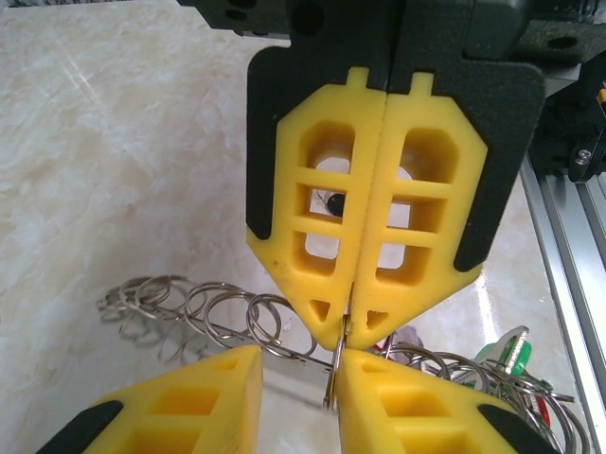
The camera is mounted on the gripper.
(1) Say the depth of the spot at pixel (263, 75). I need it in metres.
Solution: 0.069 m
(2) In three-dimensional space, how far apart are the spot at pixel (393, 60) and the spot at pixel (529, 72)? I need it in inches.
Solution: 0.9 in
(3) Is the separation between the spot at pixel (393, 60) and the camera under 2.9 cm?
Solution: no
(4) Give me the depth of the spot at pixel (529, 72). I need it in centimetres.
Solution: 6.1 cm
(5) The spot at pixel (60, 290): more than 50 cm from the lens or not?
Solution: no
